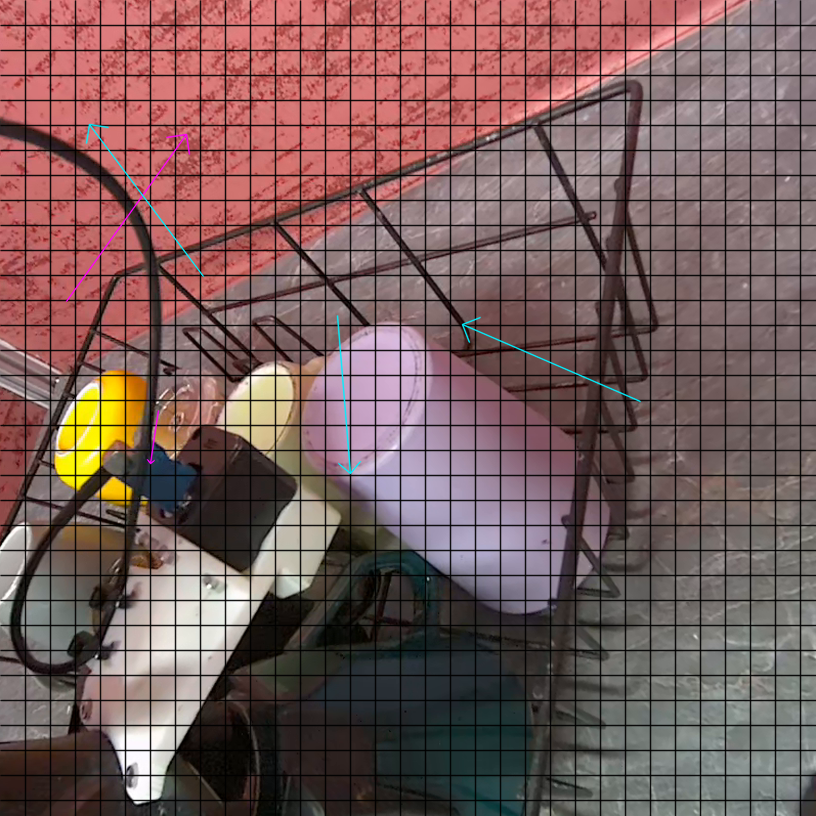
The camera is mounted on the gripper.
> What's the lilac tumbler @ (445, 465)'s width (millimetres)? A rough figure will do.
67 mm.
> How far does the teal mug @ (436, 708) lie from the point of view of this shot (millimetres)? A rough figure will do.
232 mm.
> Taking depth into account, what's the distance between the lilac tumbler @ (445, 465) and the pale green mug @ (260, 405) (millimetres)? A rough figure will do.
125 mm.
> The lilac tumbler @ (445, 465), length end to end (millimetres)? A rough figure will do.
120 mm.
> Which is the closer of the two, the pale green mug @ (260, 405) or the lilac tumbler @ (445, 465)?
The lilac tumbler.
